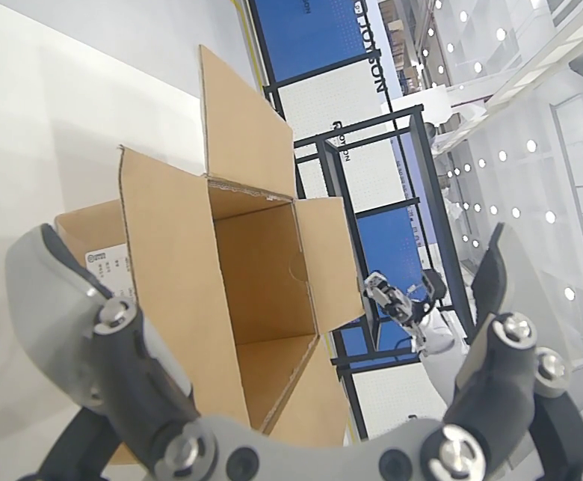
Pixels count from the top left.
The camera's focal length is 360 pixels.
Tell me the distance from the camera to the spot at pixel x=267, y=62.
3.268 m from the camera.

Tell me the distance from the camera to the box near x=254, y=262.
0.604 m from the camera.

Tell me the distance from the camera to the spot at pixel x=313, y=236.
0.603 m from the camera.

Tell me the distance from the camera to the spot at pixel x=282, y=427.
0.357 m from the camera.

